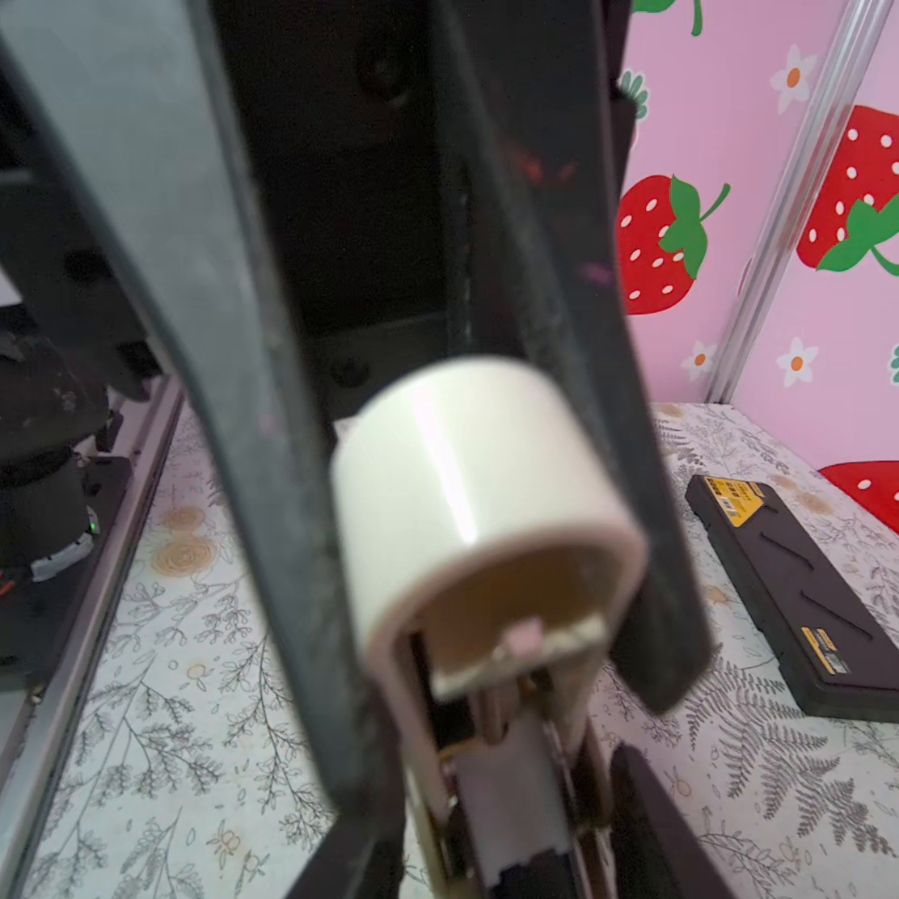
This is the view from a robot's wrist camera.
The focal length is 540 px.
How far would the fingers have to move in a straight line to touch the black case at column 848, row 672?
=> 36.0 centimeters.
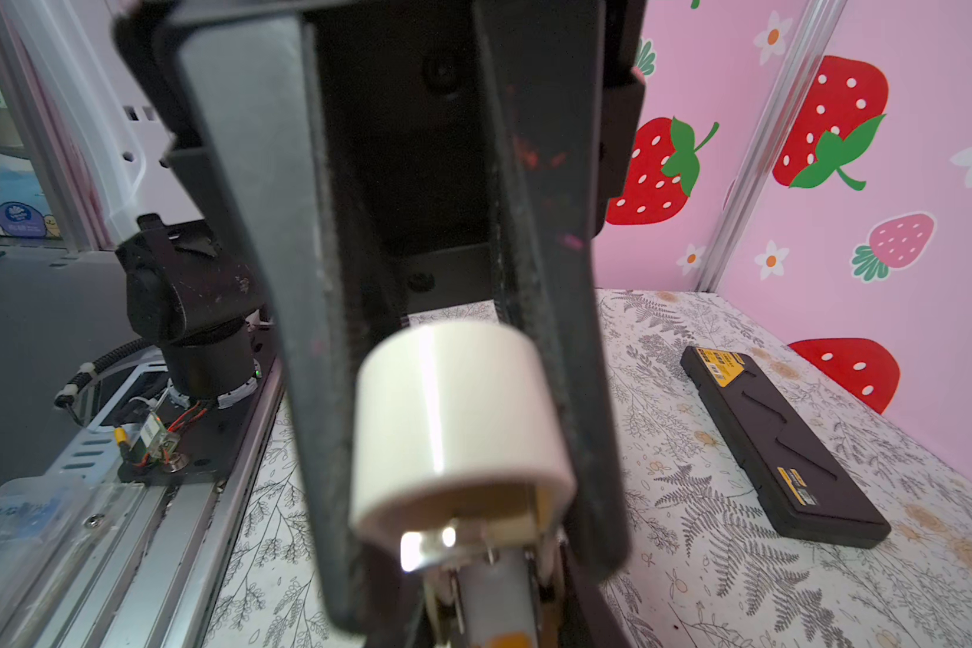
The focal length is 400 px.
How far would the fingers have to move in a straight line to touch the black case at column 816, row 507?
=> 36.5 centimeters.
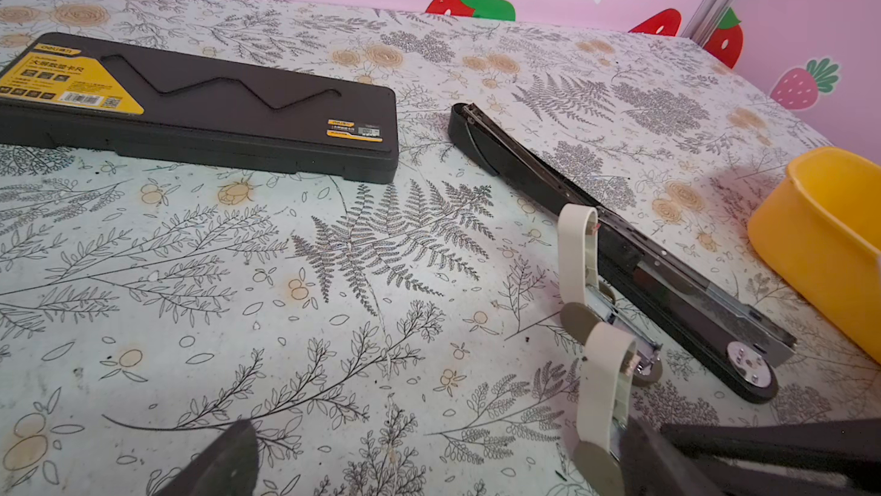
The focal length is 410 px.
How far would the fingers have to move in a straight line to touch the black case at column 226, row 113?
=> 25.7 centimeters.
